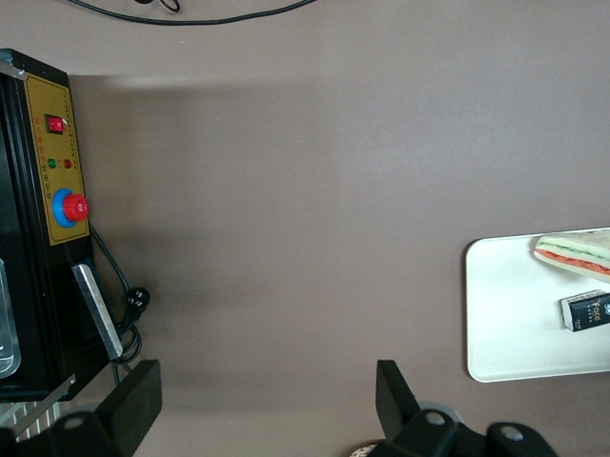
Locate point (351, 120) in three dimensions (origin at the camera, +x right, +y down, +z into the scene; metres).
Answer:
(0.067, -0.175, 0.572)

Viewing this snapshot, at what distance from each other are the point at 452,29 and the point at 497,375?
1.889 ft

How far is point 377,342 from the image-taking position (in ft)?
2.067

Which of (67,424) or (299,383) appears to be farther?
(299,383)

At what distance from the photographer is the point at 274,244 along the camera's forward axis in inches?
23.48

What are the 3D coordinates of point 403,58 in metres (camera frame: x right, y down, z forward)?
(0.146, -0.267, 0.560)

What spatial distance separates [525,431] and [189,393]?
0.641 m

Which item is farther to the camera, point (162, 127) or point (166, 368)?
point (166, 368)

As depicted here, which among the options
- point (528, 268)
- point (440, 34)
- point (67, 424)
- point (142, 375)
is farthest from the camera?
point (528, 268)

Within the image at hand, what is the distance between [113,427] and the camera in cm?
10.1

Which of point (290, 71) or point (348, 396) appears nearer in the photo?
point (290, 71)

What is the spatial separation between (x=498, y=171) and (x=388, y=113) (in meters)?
0.203

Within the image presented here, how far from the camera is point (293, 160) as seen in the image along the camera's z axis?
0.578 m

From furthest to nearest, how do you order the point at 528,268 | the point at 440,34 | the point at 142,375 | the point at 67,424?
the point at 528,268 > the point at 440,34 > the point at 142,375 > the point at 67,424

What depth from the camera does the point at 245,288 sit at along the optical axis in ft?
1.986

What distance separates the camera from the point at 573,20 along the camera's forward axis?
564mm

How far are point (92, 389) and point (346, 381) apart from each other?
0.433m

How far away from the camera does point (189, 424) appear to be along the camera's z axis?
0.639 m

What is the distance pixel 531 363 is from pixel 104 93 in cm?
82.7

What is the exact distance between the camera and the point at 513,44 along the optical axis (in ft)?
1.851

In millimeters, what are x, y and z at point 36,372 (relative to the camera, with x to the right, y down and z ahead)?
(-335, 172, 454)

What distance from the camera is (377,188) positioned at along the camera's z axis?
589 millimetres

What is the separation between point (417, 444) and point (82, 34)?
66.5cm
